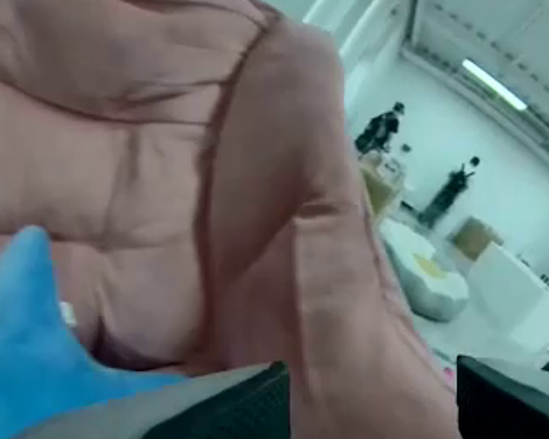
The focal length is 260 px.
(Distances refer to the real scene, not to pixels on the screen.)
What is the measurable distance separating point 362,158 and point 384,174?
1.068ft

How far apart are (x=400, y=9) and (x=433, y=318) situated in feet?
12.450

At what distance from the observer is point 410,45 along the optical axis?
373.0cm

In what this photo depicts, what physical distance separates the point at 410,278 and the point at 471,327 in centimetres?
81.6

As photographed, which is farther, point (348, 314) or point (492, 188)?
point (492, 188)

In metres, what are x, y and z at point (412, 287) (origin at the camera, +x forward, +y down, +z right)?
(1.370, 0.408, 0.796)

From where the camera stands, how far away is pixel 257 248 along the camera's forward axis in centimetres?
31.2

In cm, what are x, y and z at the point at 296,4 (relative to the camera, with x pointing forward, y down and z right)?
(156.6, -147.0, 4.3)

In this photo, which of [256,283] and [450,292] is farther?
[450,292]

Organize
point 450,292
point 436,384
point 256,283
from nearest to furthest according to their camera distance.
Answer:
point 436,384 → point 256,283 → point 450,292

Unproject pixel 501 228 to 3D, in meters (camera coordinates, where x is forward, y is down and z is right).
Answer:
(3.688, 0.121, 4.159)

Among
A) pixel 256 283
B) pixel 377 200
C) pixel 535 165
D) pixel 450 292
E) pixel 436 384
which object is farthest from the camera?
pixel 535 165

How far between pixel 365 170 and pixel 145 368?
2.669 metres

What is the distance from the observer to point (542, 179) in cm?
315.0

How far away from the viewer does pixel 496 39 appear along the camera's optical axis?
7.141ft

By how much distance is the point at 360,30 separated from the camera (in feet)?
8.077

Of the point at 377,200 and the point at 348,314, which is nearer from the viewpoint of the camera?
the point at 348,314

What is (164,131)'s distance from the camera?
326 mm

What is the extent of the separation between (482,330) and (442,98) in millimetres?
4134

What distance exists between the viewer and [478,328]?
1.514 metres

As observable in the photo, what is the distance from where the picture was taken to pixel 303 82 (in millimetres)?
333

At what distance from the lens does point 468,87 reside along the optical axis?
3375 mm

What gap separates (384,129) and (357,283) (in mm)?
3693
